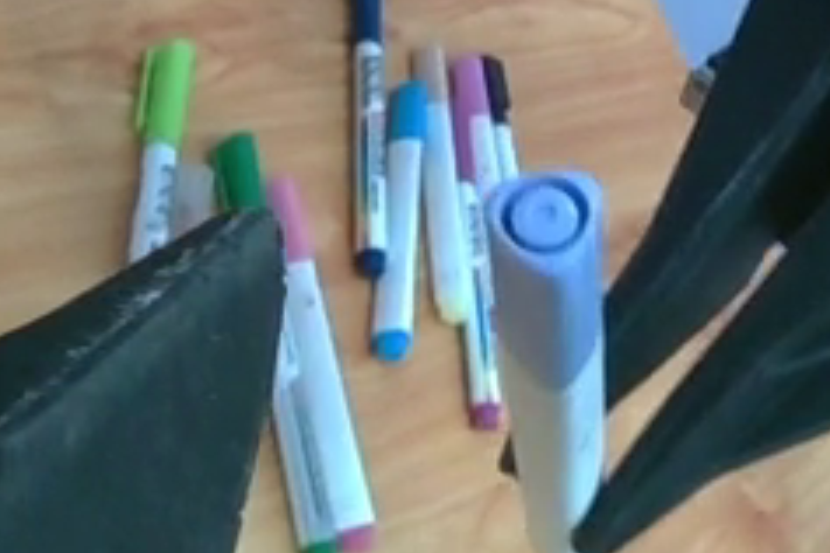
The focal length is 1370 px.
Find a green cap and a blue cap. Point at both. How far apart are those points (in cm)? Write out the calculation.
Green cap: at (162, 96), depth ≈ 42.8 cm
Blue cap: at (544, 218), depth ≈ 14.0 cm
Offset across the image ≈ 13.5 cm
Depth offset = 42.8 − 14.0 = 28.8 cm
Total distance = √(offset across the image² + depth offset²) = √(13.5² + 28.8²) = 31.8 cm
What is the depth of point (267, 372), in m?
0.147
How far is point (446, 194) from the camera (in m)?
0.522
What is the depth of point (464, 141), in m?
0.552
